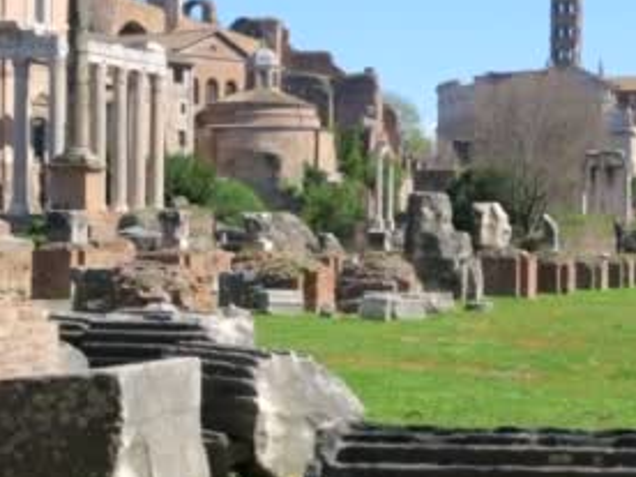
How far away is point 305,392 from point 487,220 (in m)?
30.0

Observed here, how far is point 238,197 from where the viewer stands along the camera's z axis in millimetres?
62176

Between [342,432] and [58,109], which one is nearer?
[342,432]

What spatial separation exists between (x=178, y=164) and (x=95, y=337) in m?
55.5

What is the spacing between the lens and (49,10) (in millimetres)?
76179

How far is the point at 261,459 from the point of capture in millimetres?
8510

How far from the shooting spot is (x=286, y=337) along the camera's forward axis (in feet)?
62.0

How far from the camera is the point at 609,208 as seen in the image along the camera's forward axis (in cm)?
6640

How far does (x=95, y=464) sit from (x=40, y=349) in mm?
1402

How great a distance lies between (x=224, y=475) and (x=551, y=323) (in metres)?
15.8

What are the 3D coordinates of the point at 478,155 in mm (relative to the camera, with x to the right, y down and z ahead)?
(6268, -3251, 72436)

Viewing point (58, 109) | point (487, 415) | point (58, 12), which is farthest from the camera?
point (58, 12)

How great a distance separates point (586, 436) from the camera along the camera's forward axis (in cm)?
632

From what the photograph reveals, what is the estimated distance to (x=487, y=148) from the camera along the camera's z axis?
234ft

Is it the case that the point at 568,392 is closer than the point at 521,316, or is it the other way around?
the point at 568,392

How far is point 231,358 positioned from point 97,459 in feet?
5.05

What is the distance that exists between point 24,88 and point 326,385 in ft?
174

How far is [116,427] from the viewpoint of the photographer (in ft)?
24.3

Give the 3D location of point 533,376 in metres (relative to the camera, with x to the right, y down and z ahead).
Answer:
(1.80, 1.15, 15.39)

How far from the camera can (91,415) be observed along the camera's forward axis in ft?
24.3

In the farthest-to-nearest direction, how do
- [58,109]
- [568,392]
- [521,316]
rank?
[58,109] > [521,316] > [568,392]

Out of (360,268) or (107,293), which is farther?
(360,268)

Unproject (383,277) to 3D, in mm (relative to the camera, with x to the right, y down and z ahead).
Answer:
(944, 563, 26651)
